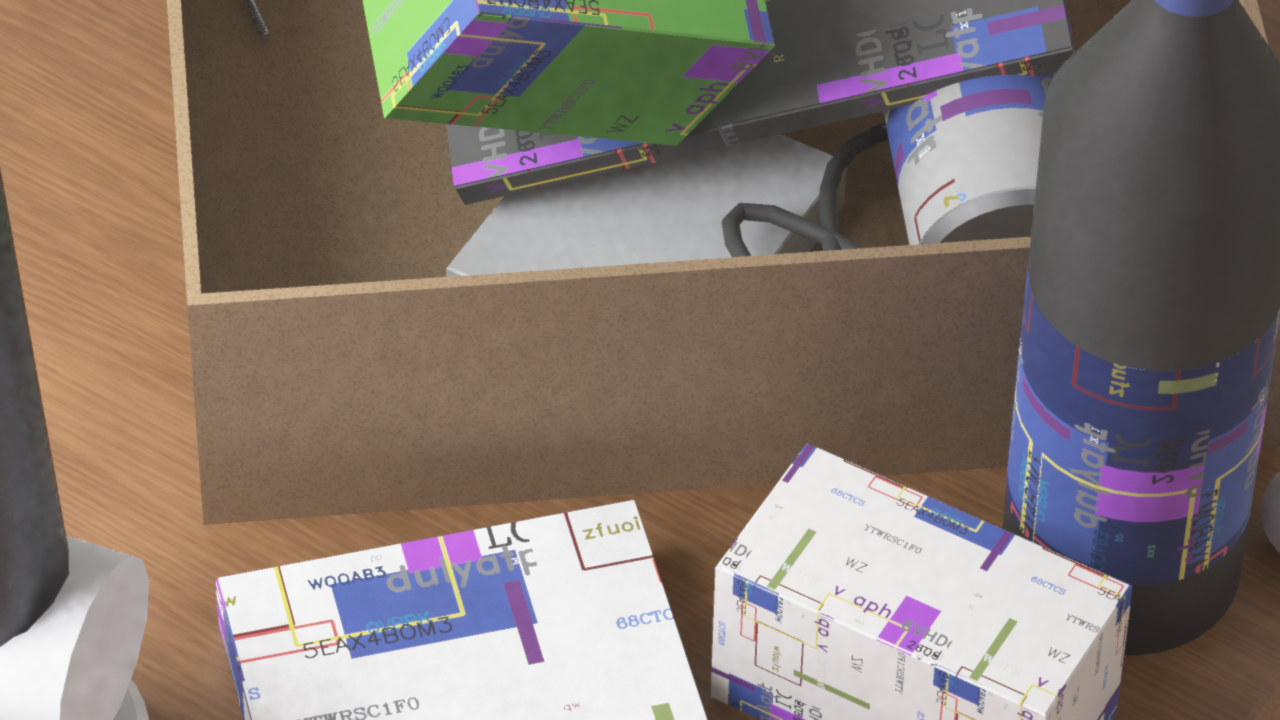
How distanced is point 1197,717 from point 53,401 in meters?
0.442

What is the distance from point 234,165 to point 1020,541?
38.5 centimetres

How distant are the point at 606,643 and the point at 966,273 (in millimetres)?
183

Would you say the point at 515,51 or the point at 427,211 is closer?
the point at 515,51

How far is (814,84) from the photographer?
2.009 metres

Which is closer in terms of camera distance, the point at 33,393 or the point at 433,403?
the point at 33,393

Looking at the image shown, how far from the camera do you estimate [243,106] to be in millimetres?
2118

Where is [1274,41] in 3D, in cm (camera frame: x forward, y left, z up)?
(215.4, -25.2, 12.7)

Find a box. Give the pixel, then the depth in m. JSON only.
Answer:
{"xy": [906, 611], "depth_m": 1.864}

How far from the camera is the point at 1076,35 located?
2.150 meters

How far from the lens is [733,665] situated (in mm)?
1911

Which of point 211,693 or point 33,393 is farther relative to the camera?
point 211,693

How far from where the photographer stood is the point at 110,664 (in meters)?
1.829

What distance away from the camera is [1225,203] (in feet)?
5.817

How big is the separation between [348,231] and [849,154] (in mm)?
194

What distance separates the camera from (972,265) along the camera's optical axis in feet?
6.296

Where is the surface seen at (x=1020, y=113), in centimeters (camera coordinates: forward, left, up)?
(199.1, -14.0, 9.1)

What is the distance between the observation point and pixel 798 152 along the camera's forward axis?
206.9 cm
